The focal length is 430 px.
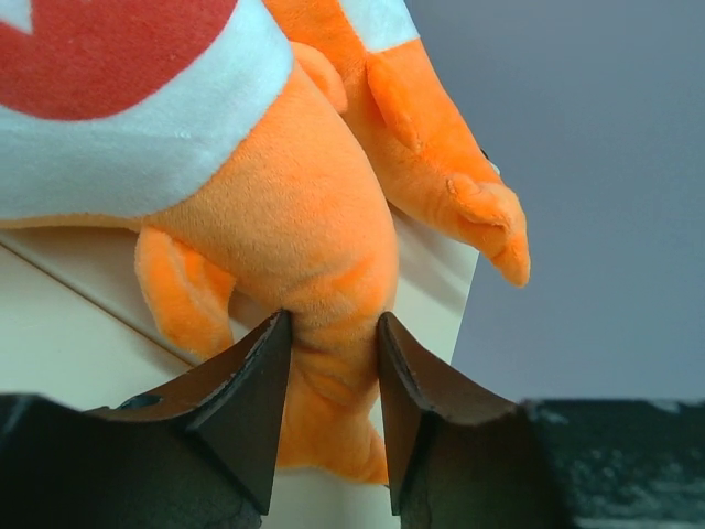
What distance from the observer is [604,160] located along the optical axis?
0.342 m

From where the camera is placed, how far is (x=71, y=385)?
124 mm

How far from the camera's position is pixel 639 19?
278 millimetres

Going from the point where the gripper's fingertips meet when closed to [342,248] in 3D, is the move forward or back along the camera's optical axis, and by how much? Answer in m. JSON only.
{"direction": "back", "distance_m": 0.029}

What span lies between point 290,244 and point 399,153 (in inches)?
3.56

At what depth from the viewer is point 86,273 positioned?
0.456 ft

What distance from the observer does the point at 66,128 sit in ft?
0.293

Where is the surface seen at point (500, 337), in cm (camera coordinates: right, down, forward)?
(18.5, 8.4, 53.2)

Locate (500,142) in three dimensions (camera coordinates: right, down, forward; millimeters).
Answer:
(128, -108, 368)

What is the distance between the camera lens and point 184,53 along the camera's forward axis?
0.303 feet

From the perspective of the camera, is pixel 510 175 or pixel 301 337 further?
pixel 510 175

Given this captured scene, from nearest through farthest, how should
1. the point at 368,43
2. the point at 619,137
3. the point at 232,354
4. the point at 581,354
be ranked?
the point at 232,354 < the point at 368,43 < the point at 619,137 < the point at 581,354

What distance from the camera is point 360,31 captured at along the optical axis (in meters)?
0.166

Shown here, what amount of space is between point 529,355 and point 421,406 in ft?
1.682

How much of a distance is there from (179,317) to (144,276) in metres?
0.014

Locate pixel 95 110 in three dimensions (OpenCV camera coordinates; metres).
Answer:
(-0.053, -0.033, 0.090)

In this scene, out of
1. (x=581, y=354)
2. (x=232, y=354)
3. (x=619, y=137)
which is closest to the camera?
(x=232, y=354)

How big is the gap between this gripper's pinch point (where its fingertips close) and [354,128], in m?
0.089

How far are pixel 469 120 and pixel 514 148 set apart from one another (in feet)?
0.147

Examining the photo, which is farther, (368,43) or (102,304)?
(368,43)

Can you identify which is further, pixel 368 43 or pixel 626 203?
pixel 626 203

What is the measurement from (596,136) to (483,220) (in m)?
0.225

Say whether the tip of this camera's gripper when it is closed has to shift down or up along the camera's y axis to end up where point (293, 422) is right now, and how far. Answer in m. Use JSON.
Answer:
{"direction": "down", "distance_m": 0.031}

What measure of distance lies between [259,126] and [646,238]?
38.4 cm

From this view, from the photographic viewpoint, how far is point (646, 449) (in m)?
0.031

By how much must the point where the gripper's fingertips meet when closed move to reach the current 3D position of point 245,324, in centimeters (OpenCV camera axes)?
(-3.2, 0.2, 0.3)

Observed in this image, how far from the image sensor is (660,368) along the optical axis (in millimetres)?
458
